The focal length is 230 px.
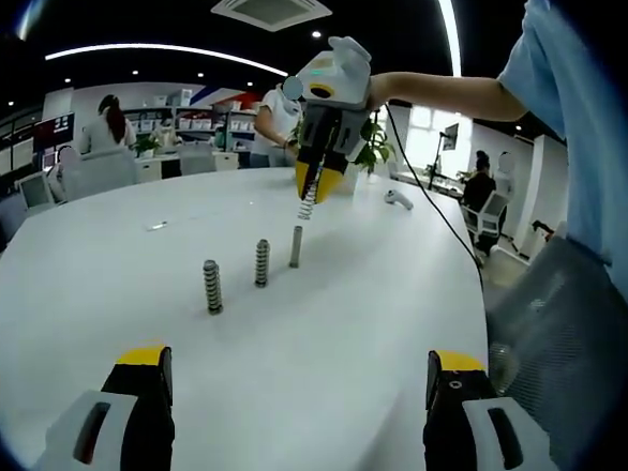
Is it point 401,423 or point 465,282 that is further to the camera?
point 465,282

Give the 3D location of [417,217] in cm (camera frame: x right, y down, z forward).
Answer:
(34.8, -6.2, 70.6)

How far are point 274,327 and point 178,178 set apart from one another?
96.9 centimetres

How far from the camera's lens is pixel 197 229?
0.396m

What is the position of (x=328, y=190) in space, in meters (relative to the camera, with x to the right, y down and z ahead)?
(0.017, -0.054, 0.265)

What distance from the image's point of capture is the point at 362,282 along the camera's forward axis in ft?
1.000

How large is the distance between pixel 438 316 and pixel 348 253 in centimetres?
18.6

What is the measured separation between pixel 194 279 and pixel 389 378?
246 millimetres

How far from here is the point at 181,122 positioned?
171.65 inches

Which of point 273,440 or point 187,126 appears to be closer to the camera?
point 273,440

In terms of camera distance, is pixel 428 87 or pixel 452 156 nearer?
pixel 428 87

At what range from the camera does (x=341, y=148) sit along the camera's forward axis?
9.95 inches

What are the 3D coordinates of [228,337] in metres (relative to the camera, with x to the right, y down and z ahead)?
(-0.078, 0.094, 0.183)

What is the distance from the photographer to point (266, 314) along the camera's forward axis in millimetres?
222

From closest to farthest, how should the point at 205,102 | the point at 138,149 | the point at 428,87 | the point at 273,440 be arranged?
the point at 273,440
the point at 428,87
the point at 138,149
the point at 205,102

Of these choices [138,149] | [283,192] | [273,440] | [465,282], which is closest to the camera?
[273,440]

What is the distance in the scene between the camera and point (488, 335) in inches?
8.90

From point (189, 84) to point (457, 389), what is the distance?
6631mm

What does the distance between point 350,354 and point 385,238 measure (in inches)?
13.30

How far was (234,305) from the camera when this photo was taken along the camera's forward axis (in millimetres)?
225

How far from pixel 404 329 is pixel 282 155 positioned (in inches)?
60.29

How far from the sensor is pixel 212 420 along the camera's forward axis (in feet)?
0.347

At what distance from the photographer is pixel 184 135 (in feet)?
14.791
